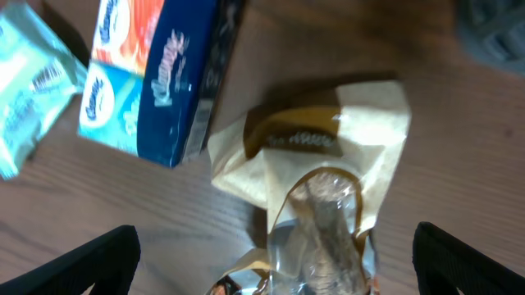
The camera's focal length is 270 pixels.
Question: Along the approach axis only, how far from the fingertips to the packet at pixel (305,156) in mm? No need to be exact.
Answer: About 76 mm

Question: right shift needed to reach the packet at pixel (305,156)? Yes or no?
Answer: Yes

